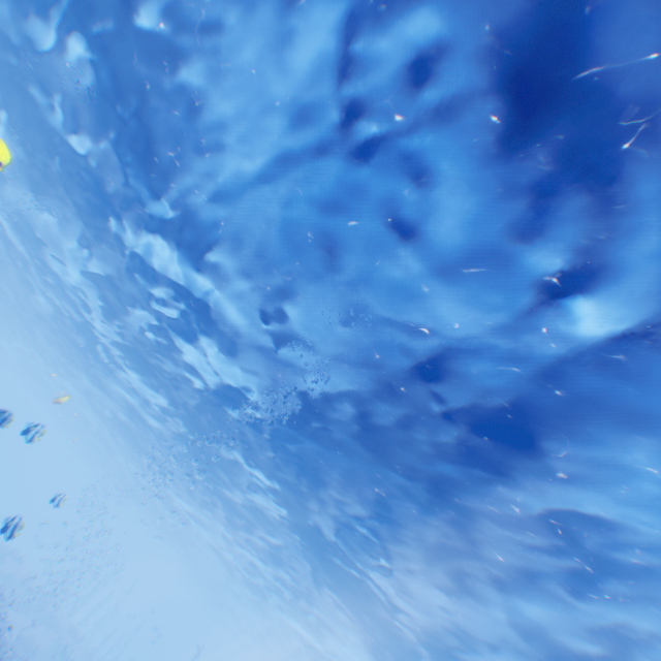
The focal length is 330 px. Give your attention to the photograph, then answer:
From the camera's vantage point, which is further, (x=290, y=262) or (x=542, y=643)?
(x=542, y=643)

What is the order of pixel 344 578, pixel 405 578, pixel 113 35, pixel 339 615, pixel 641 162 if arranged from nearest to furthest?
pixel 641 162 → pixel 113 35 → pixel 405 578 → pixel 344 578 → pixel 339 615

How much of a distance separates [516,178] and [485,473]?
7.39m

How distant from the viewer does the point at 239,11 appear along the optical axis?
689 cm

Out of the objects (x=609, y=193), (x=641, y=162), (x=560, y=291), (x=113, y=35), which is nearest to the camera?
(x=641, y=162)

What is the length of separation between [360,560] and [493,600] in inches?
244

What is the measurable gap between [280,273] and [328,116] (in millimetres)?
4270

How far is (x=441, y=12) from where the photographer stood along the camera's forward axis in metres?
5.16

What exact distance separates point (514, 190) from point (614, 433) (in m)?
5.24

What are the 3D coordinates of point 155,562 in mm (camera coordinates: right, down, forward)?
(-39098, 51784, 73812)

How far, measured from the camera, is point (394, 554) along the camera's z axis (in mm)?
13742

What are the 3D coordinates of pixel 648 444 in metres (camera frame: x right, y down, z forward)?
(6.15, 2.21, 6.40)

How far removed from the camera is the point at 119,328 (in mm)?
19219

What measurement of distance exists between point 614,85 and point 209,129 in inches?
335

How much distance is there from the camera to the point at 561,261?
5.80 m

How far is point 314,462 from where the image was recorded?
45.4 feet

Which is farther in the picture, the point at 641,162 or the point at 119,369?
the point at 119,369

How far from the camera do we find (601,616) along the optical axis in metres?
9.06

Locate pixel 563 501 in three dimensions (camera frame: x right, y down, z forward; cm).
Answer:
(567, 416, 805)

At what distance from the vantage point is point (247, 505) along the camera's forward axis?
21188mm

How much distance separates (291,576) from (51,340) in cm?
2879

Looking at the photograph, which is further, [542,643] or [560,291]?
[542,643]

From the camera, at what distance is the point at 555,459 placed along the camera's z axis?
7.64 m
